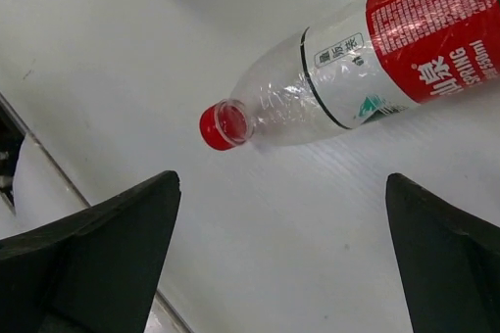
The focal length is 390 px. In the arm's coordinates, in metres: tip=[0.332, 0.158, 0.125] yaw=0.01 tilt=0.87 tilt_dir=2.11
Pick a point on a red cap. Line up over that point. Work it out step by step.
Red cap: pixel (225, 129)
Going straight down, the gripper lands at: (377, 139)
Error right in the image ≈ -0.087 m
Error up in the image ≈ 0.005 m
Image right, in the arm's axes = (cos(yaw), sin(yaw)) = (cos(0.01), sin(0.01)) = (1.000, 0.010)
Image up, in the arm's axes = (-sin(yaw), cos(yaw)) = (-0.010, 1.000)
Move = error right · image right + error up · image up = -0.087 · (1.000, 0.010) + 0.005 · (-0.010, 1.000) = (-0.087, 0.004) m
Goal = tip + move = (0.332, 0.158) + (-0.087, 0.004) = (0.245, 0.162) m
Length of the move = √((-0.087)² + 0.004²) = 0.087 m
Lined up already (within 0.02 m)? 0.087 ≥ 0.02, so no
